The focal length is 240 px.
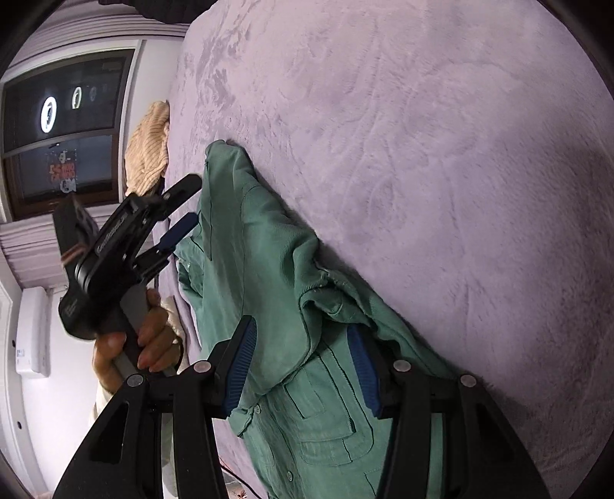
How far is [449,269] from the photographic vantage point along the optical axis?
67mm

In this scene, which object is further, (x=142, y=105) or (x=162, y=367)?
(x=142, y=105)

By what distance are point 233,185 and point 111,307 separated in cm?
14.5

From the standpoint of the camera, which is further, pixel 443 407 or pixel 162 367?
pixel 162 367

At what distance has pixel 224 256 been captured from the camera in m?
0.233

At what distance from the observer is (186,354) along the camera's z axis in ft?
2.010

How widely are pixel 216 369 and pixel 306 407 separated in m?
0.120

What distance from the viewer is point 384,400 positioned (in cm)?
6.4

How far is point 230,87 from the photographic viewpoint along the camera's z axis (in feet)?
0.680

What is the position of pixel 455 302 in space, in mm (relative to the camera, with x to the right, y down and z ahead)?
(51, 13, 66)

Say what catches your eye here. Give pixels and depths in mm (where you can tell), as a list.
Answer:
- dark window (57, 127)
- green shirt (268, 276): 158 mm

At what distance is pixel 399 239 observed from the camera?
0.084 metres

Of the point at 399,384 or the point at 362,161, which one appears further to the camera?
the point at 362,161

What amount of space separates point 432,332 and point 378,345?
0.080 feet

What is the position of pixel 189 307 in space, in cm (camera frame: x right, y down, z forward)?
(-31.1, 12.5, 60.2)

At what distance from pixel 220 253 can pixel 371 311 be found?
7.35 inches

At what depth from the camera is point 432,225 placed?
7.1 centimetres

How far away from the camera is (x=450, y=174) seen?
6.1 cm
